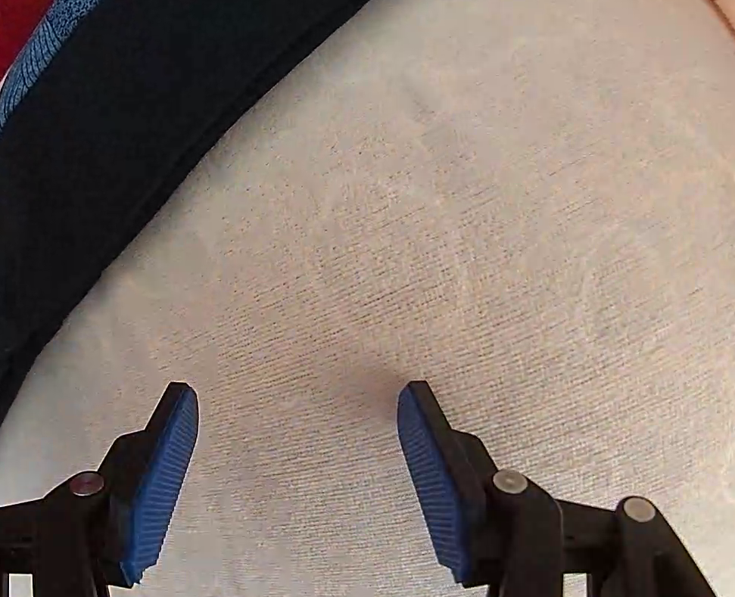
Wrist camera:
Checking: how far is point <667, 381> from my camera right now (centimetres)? 11.0 cm
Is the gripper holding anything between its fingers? no
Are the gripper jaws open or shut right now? open
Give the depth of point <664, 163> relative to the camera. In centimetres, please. 10.9 cm
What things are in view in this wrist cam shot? gripper fingers, pale cloth, dark fabric with a blue patterned part, red patch in the corner
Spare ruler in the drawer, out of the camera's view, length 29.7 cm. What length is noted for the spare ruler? 29.7 cm
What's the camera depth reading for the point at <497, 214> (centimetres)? 12.7 cm
